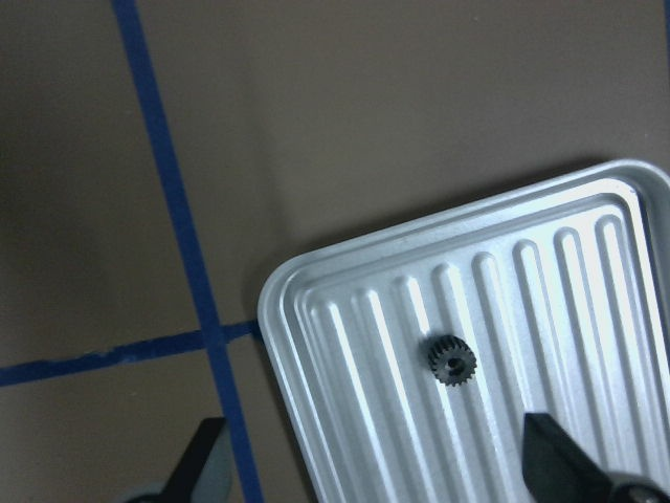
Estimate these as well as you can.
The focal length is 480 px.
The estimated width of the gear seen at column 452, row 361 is 20 millimeters.
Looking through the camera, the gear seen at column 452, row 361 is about 230 millimeters away.
